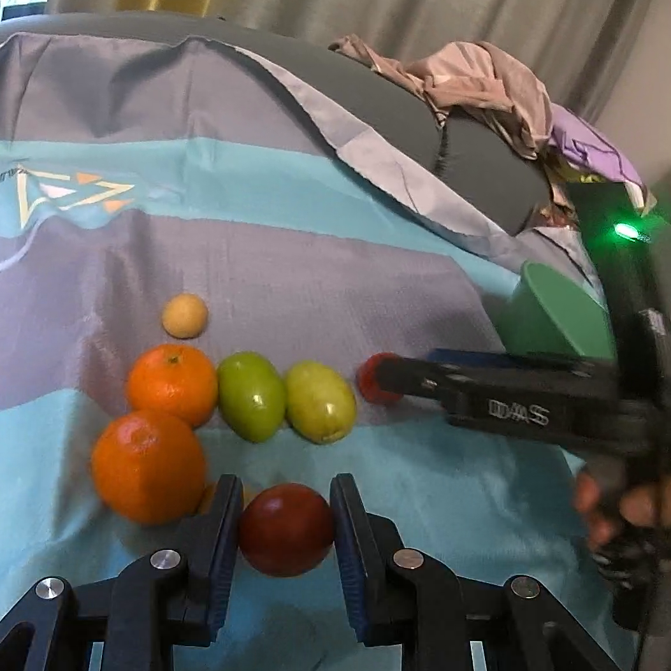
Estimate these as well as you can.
[request] Sliding a ruler held flat across the picture from its top edge downward, which of the small brown round fruit at 286,529 or the small tan-yellow round fruit at 183,317 does the ruler reach first?
[reply] the small tan-yellow round fruit
[request] If the photo were rotated 90 degrees clockwise, which would be further right: the small brown round fruit at 286,529 or the small tan-yellow round fruit at 183,317?
[reply] the small tan-yellow round fruit
[request] The gripper is over the small tan-yellow round fruit at 183,317 and must go to the small brown round fruit at 286,529. Which way across the image should it move, right or left?
[reply] right
[request] With the camera turned upside down around its lens axis, which side of the small brown round fruit at 286,529 would the small tan-yellow round fruit at 183,317 be on, right or left?
[reply] right
